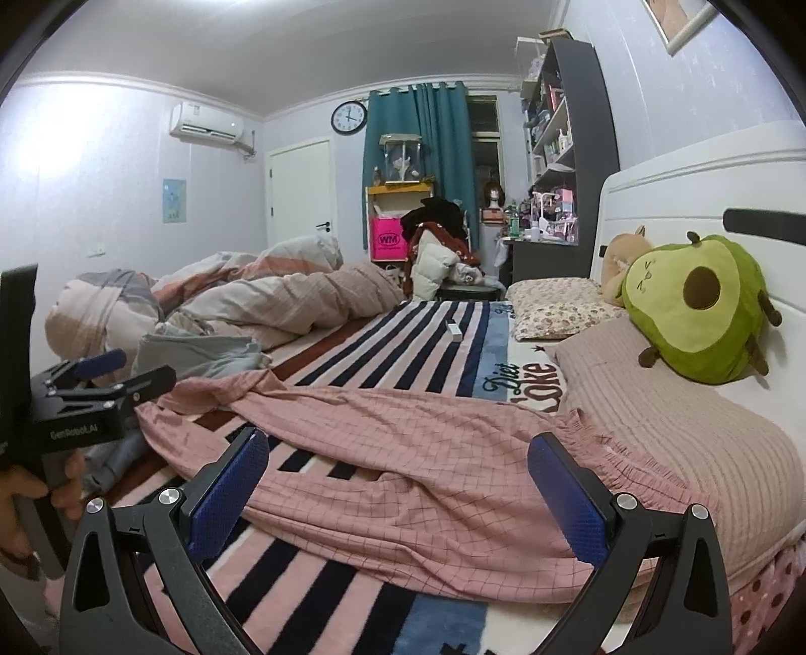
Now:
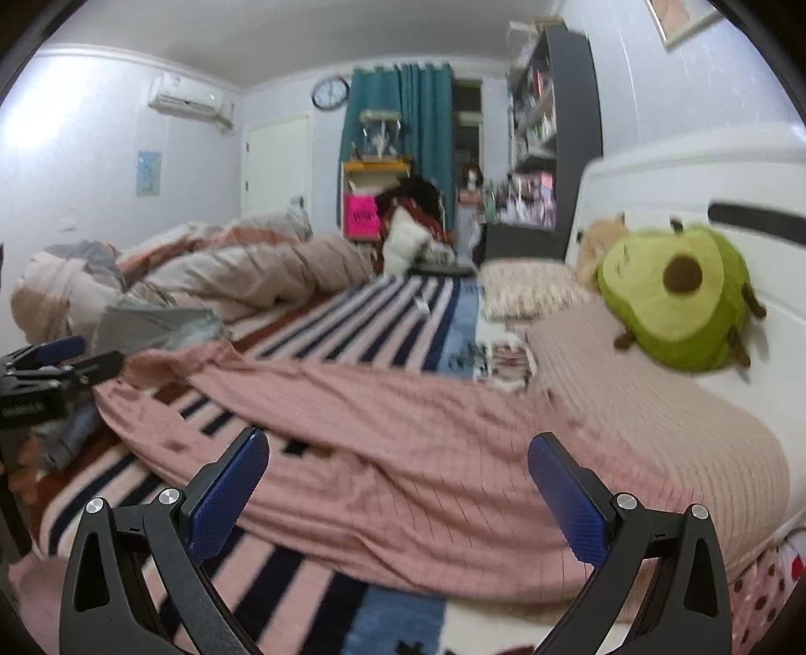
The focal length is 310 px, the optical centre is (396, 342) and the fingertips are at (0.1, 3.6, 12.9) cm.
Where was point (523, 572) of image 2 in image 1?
[557, 576]
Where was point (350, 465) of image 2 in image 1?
[397, 486]
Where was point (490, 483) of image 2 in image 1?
[526, 497]
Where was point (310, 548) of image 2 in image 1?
[361, 562]
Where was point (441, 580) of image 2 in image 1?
[482, 587]
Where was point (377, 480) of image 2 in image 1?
[421, 499]
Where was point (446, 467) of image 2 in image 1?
[485, 484]
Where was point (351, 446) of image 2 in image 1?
[395, 467]
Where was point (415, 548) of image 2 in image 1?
[459, 559]
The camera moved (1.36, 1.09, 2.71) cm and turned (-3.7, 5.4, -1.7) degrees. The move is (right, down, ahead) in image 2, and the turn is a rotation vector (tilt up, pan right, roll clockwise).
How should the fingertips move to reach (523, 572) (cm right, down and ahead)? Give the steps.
Same point in image 1: (557, 576)
Lens distortion: too large to triangulate
Depth ≈ 18.1 cm
Right of the camera ≈ 10.1 cm
Down from the camera ≈ 18.4 cm
From the fingertips = (right, down, depth) - fingertips = (10.1, 18.4, 18.1) - (0.1, 3.6, 12.9) = (10.0, 14.8, 5.2) cm
Between the fingers? no
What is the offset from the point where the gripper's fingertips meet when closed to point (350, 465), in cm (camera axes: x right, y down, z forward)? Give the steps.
Same point in image 1: (397, 486)
Lens distortion: too large to triangulate
Depth ≈ 31.4 cm
Right of the camera ≈ -4.9 cm
Down from the camera ≈ 13.3 cm
From the fingertips = (right, down, depth) - fingertips = (-4.9, 13.3, 31.4) - (0.1, 3.6, 12.9) = (-5.0, 9.7, 18.5) cm
Between the fingers? no
